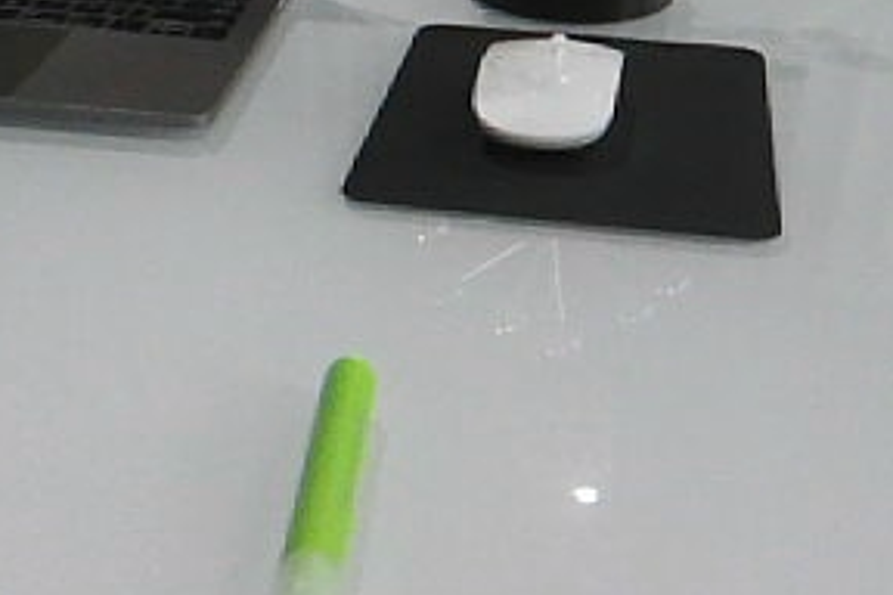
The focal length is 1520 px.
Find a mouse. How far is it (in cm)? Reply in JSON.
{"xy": [544, 91], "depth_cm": 61.4}
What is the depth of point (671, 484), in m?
0.42
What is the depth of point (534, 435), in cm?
44.2
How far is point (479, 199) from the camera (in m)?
0.57
